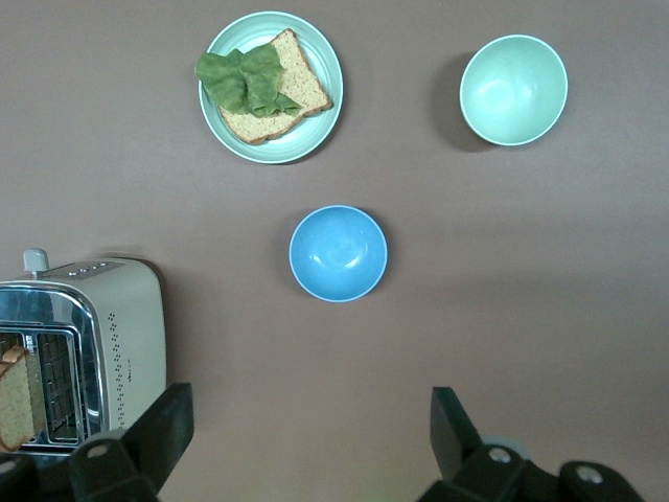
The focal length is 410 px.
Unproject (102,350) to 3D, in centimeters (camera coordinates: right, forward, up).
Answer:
(-27.7, 47.3, -11.2)

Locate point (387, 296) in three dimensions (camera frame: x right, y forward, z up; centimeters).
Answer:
(7.5, 61.9, -6.2)

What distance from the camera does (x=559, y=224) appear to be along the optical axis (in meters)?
0.59

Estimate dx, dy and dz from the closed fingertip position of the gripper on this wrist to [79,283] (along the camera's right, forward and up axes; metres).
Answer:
(-0.294, 0.309, 0.029)

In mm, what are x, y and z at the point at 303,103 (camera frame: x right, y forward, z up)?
(-47, 552, 208)

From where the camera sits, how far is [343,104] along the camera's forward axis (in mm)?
574

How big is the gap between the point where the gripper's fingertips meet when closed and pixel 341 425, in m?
0.54

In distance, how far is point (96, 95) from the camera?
586 millimetres

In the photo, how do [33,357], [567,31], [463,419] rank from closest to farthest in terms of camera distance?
1. [463,419]
2. [33,357]
3. [567,31]

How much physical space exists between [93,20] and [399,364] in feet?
2.21

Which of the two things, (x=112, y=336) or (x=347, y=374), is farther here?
(x=347, y=374)

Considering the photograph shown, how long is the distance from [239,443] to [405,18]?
0.70 meters

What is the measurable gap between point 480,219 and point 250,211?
1.115 ft

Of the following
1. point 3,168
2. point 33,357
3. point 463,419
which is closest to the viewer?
point 463,419

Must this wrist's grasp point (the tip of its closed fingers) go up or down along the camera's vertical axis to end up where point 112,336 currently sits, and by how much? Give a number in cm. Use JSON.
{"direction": "down", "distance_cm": 3.6}

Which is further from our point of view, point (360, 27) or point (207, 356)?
point (207, 356)

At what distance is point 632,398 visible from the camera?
24.65 inches

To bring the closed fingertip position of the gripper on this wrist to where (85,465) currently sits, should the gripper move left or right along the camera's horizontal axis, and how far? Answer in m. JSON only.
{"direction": "left", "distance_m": 0.052}

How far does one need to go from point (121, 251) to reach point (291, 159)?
0.996 feet

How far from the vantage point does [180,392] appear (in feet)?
0.46

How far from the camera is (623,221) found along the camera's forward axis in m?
0.58

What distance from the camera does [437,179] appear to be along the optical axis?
0.59 metres

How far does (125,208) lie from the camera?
612mm

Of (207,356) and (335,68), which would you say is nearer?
(335,68)

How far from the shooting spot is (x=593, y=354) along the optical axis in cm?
61.7

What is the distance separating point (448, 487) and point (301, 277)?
491 millimetres

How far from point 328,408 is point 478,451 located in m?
0.58
